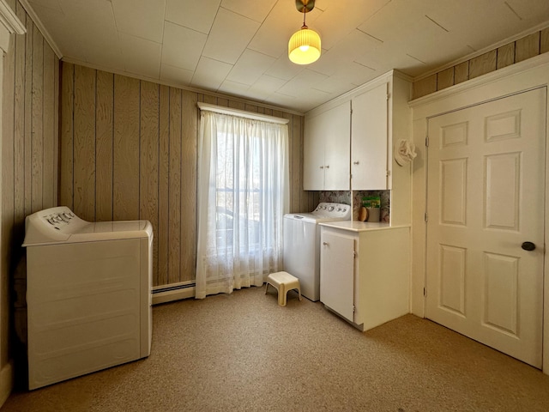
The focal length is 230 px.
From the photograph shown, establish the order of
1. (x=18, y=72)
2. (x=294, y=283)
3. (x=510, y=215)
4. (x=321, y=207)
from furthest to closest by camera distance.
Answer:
(x=321, y=207) > (x=294, y=283) > (x=510, y=215) > (x=18, y=72)

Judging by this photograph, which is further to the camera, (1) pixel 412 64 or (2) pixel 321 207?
(2) pixel 321 207

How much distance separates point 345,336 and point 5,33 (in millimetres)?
3181

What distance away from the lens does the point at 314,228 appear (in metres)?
2.75

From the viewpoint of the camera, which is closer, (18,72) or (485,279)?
(18,72)

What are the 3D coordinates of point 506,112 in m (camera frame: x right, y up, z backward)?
(1.86, 0.75, -1.84)

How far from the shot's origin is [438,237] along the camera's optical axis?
2.29 meters

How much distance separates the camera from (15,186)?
1502mm

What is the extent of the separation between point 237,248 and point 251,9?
7.93 feet

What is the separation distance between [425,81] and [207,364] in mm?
3295

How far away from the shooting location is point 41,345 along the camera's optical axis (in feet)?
4.93

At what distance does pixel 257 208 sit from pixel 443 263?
217cm

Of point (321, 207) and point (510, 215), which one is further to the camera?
point (321, 207)

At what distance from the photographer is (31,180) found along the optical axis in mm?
1698

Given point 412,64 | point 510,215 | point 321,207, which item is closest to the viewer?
point 510,215

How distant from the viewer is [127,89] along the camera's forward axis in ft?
8.05

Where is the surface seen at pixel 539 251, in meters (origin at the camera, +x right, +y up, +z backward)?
(1.96, -0.34, -1.70)

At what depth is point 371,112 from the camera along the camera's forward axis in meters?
2.52

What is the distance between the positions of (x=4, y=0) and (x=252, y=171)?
2302 mm

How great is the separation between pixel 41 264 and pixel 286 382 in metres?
1.79

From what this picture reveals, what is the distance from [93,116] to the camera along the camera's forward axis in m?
2.32

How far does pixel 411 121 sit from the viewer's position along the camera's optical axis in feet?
8.10

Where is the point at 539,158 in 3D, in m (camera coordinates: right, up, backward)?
(1.95, 0.35, -1.69)
